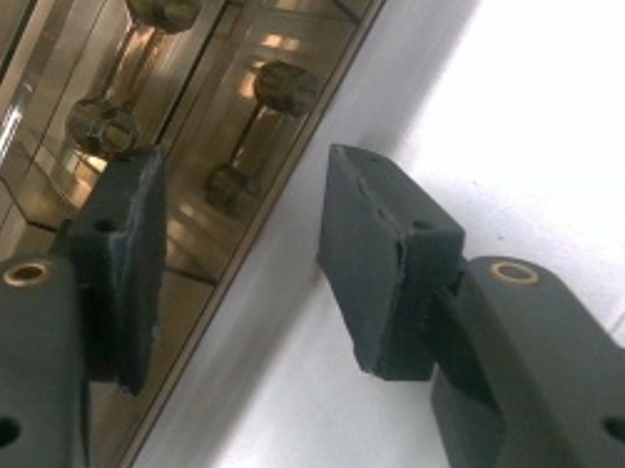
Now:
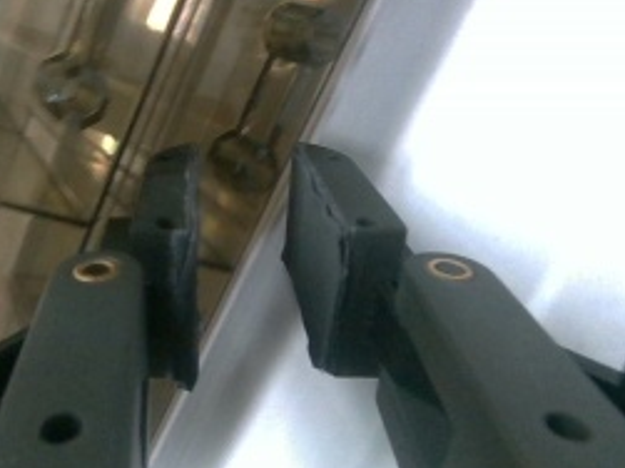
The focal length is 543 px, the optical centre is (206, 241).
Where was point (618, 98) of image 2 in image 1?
[539, 158]
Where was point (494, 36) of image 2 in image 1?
[446, 101]
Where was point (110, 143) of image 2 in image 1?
hidden
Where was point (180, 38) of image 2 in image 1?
[190, 88]
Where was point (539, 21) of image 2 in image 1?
[480, 93]
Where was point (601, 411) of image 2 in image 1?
on the gripper
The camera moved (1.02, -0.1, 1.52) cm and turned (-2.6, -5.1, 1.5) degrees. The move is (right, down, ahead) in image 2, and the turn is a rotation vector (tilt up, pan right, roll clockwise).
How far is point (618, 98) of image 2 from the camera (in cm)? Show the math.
Same point in image 1: (539, 158)
Lens distortion: small
With the camera's turn undone = (539, 158) rotated by (2.6, 5.1, -1.5) degrees = (610, 117)
Shift in y = 117 - 98 = 19 px
Pixels from centre = 117 - 241 = -124 px
Depth = (focal length × move down - pixels from centre × move ahead) / shift = (543 × (-0.1) - (-124) × 1.52) / 19 = (-54.3 - (-188.48)) / 19 = 134.18 / 19 = 7.1 cm
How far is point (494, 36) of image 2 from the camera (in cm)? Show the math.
Same point in image 1: (446, 101)
Lens distortion: small
With the camera's turn undone = (446, 101) rotated by (2.6, 5.1, -1.5) degrees = (506, 60)
Shift in y = 60 - 36 = 24 px
Pixels from centre = 60 - 241 = -181 px
Depth = (focal length × move down - pixels from centre × move ahead) / shift = (543 × (-0.1) - (-181) × 1.52) / 24 = (-54.3 - (-275.12)) / 24 = 220.82 / 24 = 9.2 cm
